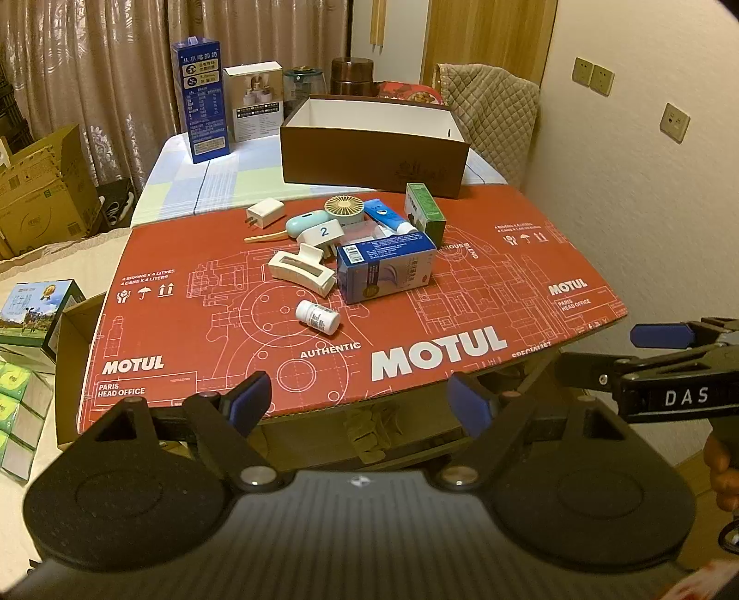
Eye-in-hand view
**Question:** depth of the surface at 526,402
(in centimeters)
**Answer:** 8.9 cm

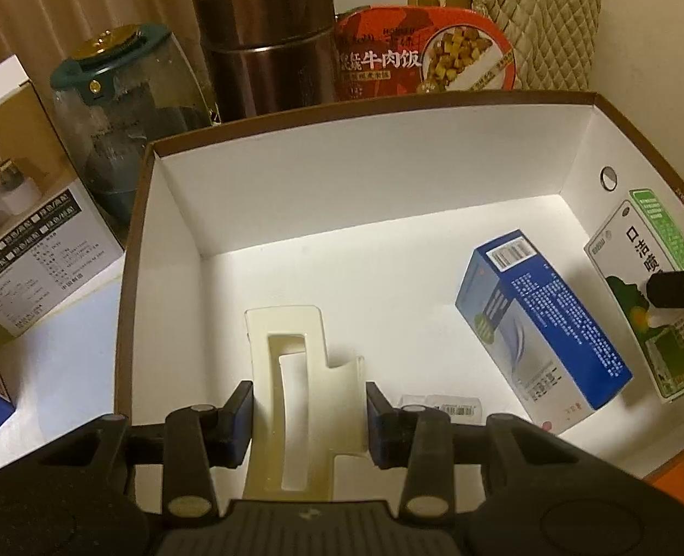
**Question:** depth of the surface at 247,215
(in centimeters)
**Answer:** 28.9 cm

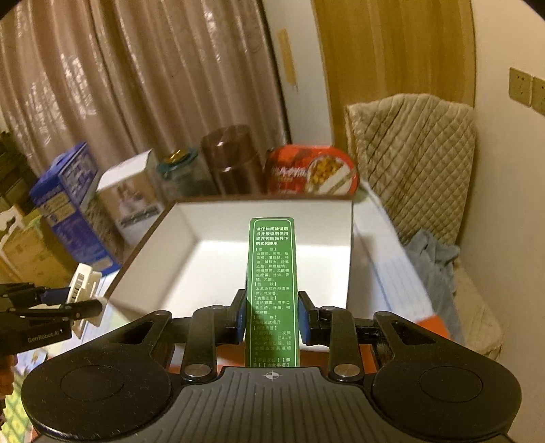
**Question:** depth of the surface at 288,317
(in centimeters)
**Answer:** 12.2 cm

